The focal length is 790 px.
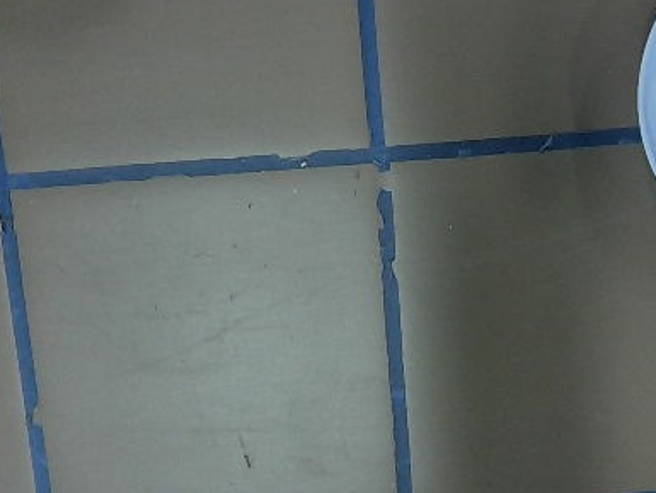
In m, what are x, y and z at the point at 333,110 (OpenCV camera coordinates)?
(0.003, -0.085, 0.494)

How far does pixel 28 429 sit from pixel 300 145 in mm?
263

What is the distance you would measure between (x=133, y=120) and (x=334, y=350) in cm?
19.3

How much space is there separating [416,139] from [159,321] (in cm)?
20.4

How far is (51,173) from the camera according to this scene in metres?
0.516

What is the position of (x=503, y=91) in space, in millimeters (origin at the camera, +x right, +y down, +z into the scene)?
(108, -96, 482)

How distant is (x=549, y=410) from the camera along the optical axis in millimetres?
509

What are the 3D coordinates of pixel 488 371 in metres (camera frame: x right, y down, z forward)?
(0.104, 0.081, 0.509)

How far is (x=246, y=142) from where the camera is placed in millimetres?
502

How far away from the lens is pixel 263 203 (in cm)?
50.6

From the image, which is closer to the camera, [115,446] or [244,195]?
[244,195]

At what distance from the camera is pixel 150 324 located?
525 mm

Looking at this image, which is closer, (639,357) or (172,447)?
(639,357)

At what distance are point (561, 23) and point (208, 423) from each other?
34.1cm

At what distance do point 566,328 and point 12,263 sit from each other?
0.359 metres

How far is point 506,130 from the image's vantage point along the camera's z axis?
0.486 metres

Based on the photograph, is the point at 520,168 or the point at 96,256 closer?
the point at 520,168

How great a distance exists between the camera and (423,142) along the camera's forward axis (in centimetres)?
49.1

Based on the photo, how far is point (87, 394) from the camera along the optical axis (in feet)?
1.758

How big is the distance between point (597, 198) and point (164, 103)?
27.7 cm

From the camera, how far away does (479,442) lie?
20.32 inches
